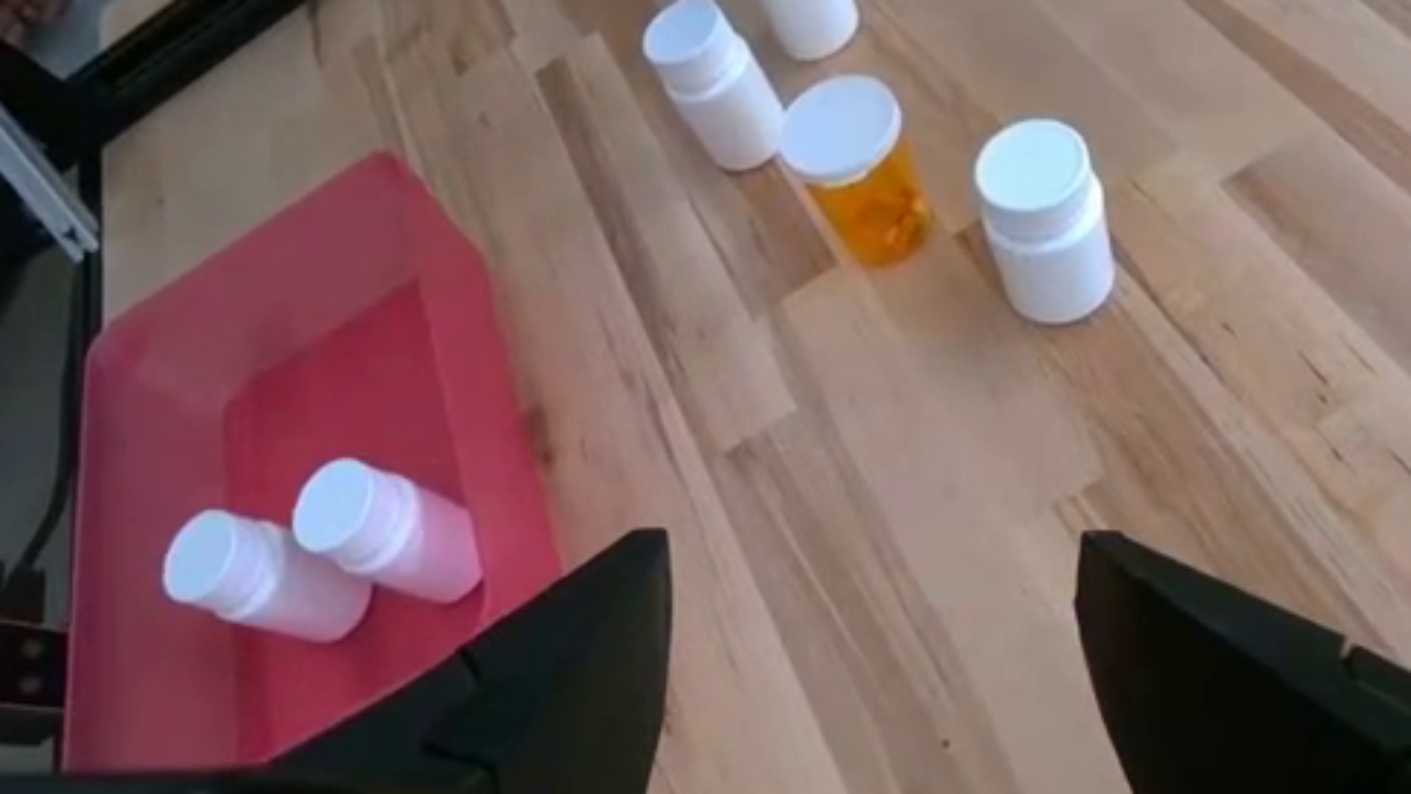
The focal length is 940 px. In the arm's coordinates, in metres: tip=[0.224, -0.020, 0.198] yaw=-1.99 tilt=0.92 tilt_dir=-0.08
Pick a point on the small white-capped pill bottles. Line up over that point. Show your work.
Small white-capped pill bottles: pixel (1047, 218)
Going straight down, the gripper lands at: (1115, 771)
Offset right in the image ≈ 0.010 m, ignoring height (the point only appears left of the landing spot because of the viewpoint)
Offset up in the image ≈ 0.154 m
Image right, in the arm's axes = (cos(yaw), sin(yaw)) = (cos(-1.99), sin(-1.99)) = (-0.407, -0.913)
Image up, in the arm's axes = (-sin(yaw), cos(yaw)) = (0.913, -0.407)
Move = offset right × image right + offset up × image up = 0.010 × (-0.407, -0.913) + 0.154 × (0.913, -0.407) = (0.137, -0.072) m
New position = tip + move = (0.224, -0.020) + (0.137, -0.072) = (0.361, -0.092) m
Length of the move = √(0.137² + (-0.072)²) = 0.155 m
Lined up before moving (within 0.02 m)? 0.155 ≥ 0.02, so no
